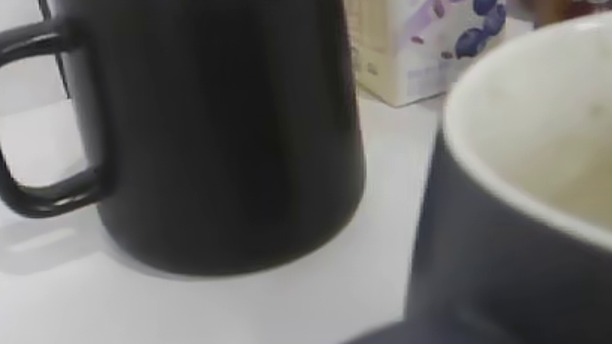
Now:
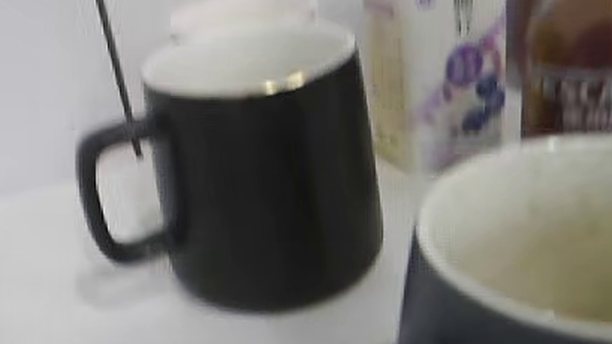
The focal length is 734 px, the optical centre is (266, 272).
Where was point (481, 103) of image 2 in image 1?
[478, 22]
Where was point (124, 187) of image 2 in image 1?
[47, 130]
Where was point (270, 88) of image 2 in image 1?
out of view
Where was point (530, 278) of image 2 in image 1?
[586, 215]
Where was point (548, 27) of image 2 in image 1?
out of view
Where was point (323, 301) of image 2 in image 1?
[294, 260]
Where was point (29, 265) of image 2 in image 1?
out of view
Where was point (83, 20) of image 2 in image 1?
out of view
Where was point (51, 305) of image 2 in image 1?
out of view
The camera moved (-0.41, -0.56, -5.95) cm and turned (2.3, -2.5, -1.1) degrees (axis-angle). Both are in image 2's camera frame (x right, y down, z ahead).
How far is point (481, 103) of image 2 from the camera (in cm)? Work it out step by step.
Same point in image 1: (478, 22)
Lens distortion: small
Without the rotation = (478, 22) rotated by (-2.3, 2.5, 1.1) degrees = (515, 56)
Parallax in y = 56 − 103 = -47 px
Pixels from centre = 56 − 272 = -216 px
Depth = (focal length × move down − pixels from centre × move ahead) / parallax = (734 × (-0.56) − (-216) × (-5.95)) / (-47) = (-411.04 − 1285.2) / (-47) = -1696.24 / (-47) = 36.1 cm
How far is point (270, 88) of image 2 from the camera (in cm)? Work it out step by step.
Same point in image 1: out of view, so can't triangulate
Depth by eye ≈ 24.2 cm
